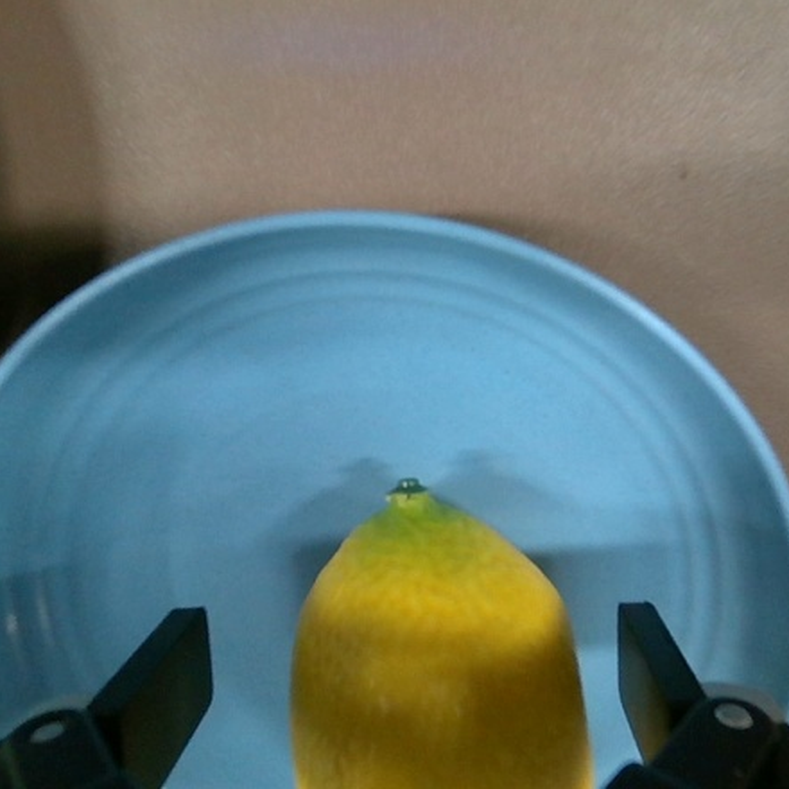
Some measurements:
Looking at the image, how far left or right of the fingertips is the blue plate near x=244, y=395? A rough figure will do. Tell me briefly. 4 centimetres left, more or less.
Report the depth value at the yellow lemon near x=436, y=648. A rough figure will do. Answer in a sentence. Its depth is about 12 centimetres.
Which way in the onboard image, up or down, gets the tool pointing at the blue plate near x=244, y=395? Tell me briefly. Needs to go up.
